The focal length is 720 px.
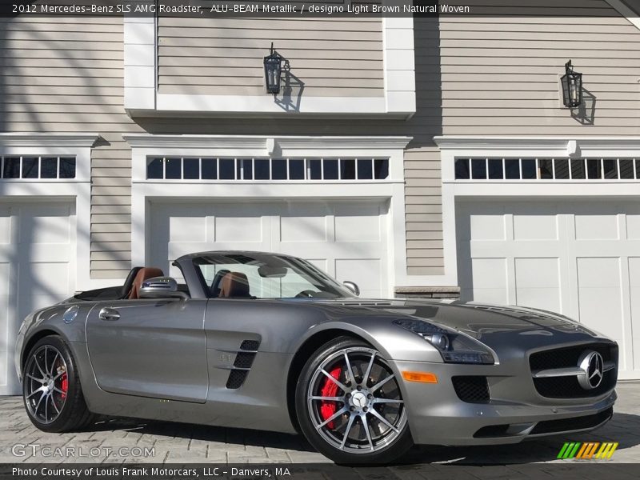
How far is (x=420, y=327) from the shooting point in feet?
11.8

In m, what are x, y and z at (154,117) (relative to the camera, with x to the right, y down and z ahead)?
(-1.91, -1.41, 8.27)

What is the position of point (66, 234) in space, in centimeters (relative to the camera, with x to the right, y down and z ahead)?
(-293, -7, 828)

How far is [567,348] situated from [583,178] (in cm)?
551

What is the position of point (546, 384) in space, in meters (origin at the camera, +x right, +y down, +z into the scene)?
(1.13, 0.72, 3.59)

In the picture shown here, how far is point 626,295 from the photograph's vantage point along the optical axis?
28.5 ft

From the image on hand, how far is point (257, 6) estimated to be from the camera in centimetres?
855

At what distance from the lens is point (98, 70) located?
8.34 m

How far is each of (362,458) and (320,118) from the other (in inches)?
216

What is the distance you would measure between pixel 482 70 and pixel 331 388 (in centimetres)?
608

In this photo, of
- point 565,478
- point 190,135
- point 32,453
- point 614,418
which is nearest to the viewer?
point 565,478

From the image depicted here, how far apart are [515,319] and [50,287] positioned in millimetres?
5980

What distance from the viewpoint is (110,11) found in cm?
843

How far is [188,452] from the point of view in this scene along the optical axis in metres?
4.08

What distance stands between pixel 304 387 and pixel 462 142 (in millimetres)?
5494

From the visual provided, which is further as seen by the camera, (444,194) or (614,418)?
(444,194)

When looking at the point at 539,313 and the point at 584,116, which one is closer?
the point at 539,313

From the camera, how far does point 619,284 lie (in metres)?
8.71

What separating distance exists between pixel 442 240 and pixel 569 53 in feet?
9.38

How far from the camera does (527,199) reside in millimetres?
8672

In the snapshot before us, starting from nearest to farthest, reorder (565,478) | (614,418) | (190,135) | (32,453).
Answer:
(565,478), (32,453), (614,418), (190,135)

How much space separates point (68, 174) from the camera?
823 centimetres

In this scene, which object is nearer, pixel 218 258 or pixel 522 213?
pixel 218 258
